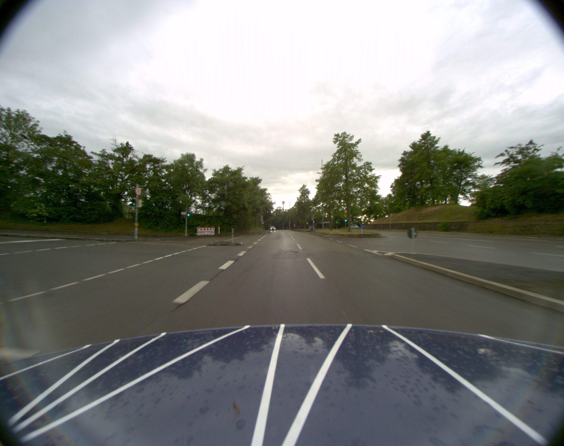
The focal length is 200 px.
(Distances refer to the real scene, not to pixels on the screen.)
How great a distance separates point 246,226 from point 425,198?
134ft

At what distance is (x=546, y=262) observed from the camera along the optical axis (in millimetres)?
6849

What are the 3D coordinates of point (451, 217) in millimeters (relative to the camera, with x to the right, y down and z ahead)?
(22315, -980, 26207)

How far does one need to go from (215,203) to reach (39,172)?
17.8 m

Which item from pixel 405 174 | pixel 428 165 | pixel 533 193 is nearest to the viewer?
pixel 533 193

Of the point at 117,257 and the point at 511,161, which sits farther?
the point at 511,161

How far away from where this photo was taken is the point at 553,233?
50.5 feet

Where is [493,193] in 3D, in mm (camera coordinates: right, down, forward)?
(21804, -3229, 20541)

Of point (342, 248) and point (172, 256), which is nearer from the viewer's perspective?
point (172, 256)

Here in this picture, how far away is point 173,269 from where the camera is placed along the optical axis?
7066 mm

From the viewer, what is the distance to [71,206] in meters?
22.5

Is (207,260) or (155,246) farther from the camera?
(155,246)

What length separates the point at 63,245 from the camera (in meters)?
10.7

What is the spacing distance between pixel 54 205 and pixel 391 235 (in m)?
36.6

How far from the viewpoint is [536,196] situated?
17.1m

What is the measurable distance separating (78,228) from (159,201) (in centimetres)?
817

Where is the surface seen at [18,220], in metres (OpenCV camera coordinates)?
(-27.20, -0.48, 20.37)

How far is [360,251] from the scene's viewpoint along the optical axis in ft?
33.4

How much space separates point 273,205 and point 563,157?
51.9 meters

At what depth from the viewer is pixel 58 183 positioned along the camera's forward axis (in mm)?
20342

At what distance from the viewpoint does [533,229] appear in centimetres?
1662

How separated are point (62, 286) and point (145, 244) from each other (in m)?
9.02

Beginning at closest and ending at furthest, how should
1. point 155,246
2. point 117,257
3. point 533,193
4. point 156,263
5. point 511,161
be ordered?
point 156,263 < point 117,257 < point 155,246 < point 533,193 < point 511,161
